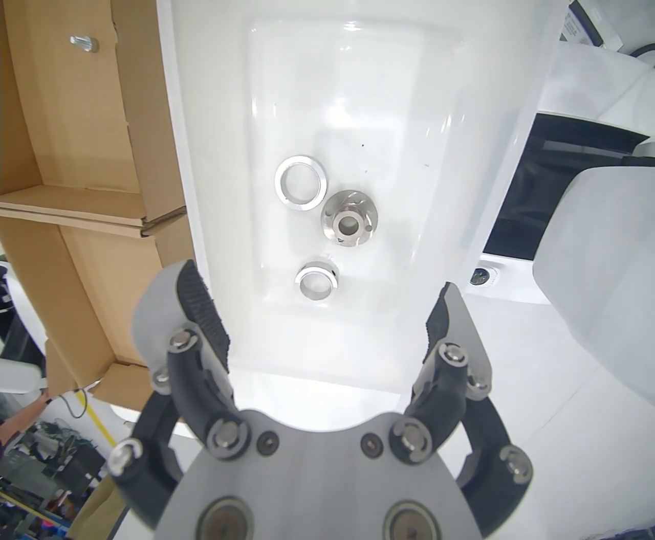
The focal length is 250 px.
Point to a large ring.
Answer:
[301, 182]

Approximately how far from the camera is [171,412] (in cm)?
7.7

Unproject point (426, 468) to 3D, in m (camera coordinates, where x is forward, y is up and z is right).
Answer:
(0.054, -0.045, 0.025)

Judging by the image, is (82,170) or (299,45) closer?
(299,45)

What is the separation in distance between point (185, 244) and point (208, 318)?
0.650 ft

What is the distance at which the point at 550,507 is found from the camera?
6.094 feet

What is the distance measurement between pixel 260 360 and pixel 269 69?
355 mm

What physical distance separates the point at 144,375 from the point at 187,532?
0.475 m

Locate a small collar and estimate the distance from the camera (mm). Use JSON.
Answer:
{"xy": [316, 279], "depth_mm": 286}

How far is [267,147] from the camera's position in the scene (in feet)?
0.738

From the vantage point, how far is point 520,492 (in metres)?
0.055

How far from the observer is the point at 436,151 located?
0.209 metres

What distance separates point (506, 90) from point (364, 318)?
0.255m

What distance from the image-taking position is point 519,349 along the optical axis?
1062 mm

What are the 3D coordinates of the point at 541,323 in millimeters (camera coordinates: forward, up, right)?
(992, -218, 944)

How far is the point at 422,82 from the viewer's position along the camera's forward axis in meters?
0.186

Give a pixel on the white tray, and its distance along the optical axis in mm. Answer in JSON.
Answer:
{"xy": [357, 75], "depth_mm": 189}

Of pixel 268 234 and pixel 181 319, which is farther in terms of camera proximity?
pixel 268 234

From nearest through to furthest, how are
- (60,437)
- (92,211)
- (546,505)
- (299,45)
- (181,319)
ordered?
(181,319) < (299,45) < (92,211) < (546,505) < (60,437)

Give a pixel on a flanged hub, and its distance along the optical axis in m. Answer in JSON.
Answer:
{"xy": [349, 218], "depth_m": 0.231}

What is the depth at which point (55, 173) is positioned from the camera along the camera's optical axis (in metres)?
0.264
